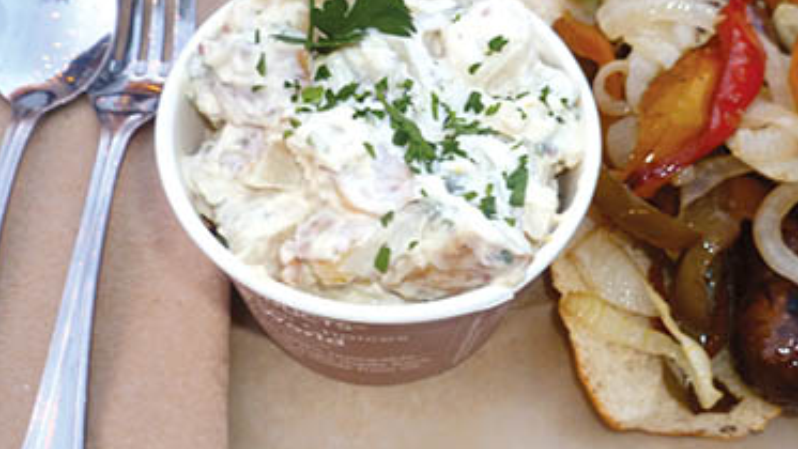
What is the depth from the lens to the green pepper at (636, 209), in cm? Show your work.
Edges: (600, 172), (698, 241)
True span across the line of sight ≈ 3.0 cm
Apparent span = √((698 − 600)² + (241 − 172)²) = 120 px
Focal length ≈ 860 px
Distance = focal length × true span ÷ apparent span = 860 × 3.0 ÷ 120 = 21.5 cm
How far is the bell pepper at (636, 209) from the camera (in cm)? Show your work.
Edges: (600, 171), (700, 241)
True span across the line of sight ≈ 3.0 cm
Apparent span = √((700 − 600)² + (241 − 171)²) = 122 px
Distance = focal length × true span ÷ apparent span = 860 × 3.0 ÷ 122 = 21.1 cm
